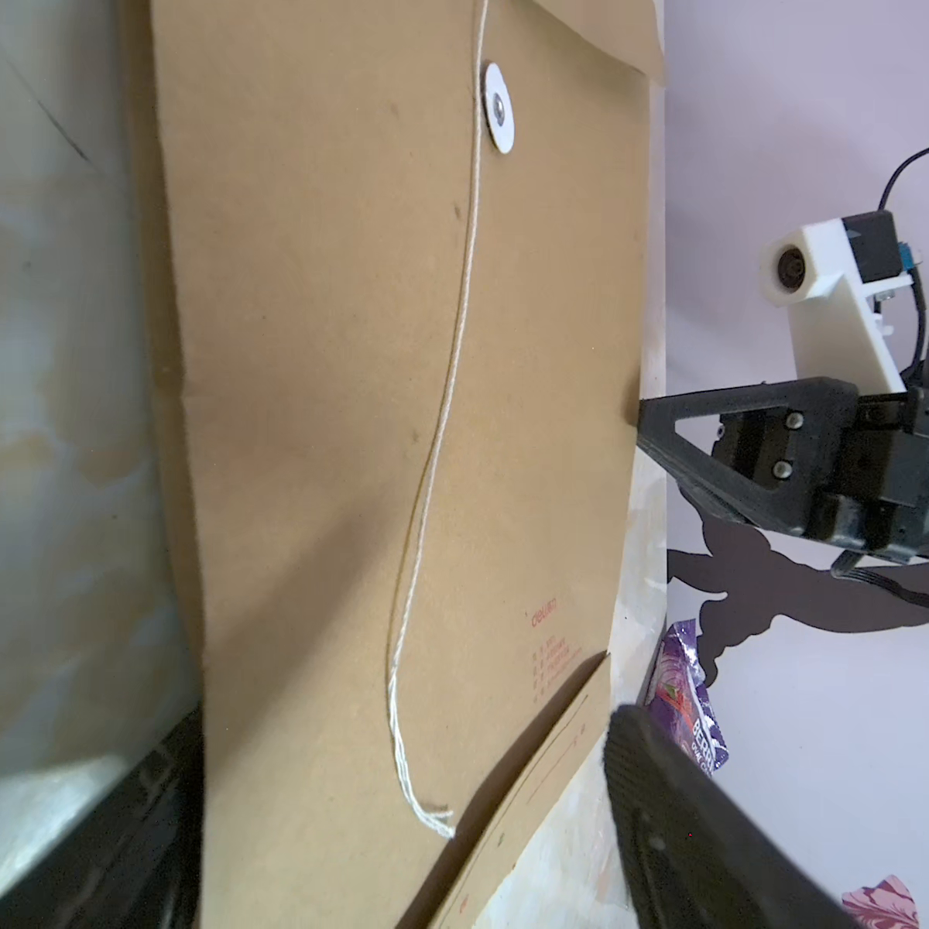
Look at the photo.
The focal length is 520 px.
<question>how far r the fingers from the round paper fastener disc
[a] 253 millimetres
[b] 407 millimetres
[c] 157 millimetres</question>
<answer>[c] 157 millimetres</answer>
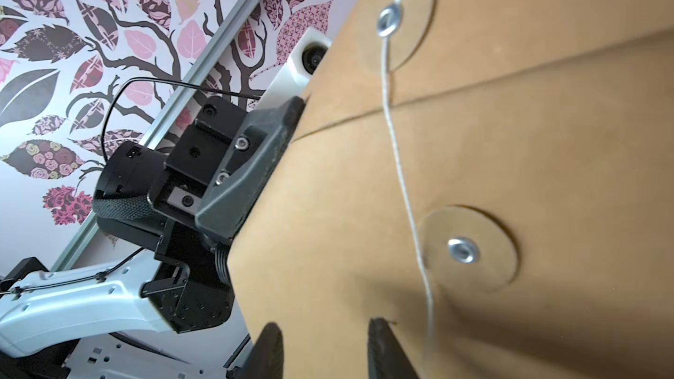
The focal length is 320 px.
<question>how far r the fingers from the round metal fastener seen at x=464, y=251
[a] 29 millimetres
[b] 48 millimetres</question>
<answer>[b] 48 millimetres</answer>
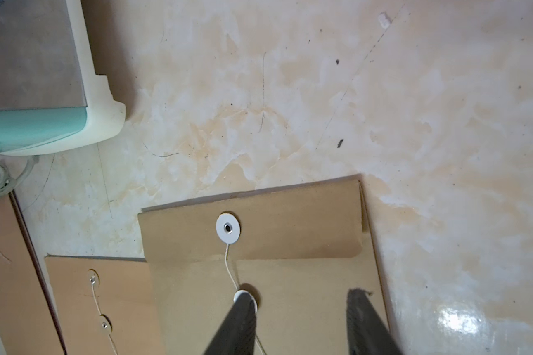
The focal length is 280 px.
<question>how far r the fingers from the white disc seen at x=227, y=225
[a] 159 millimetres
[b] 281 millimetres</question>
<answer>[a] 159 millimetres</answer>
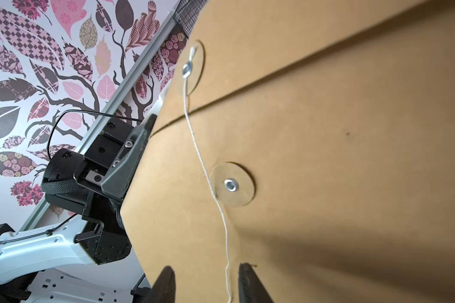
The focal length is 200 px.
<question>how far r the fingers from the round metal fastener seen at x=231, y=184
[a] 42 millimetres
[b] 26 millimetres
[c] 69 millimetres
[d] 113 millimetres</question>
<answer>[a] 42 millimetres</answer>
